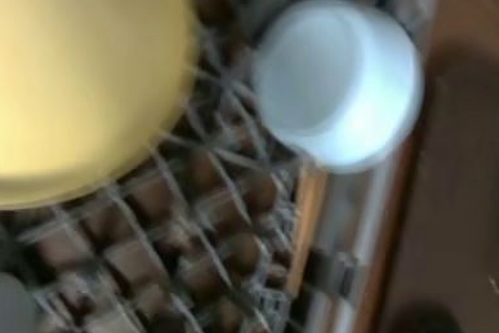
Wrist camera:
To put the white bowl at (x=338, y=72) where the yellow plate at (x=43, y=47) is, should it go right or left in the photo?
left
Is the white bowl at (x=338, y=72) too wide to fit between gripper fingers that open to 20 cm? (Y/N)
N
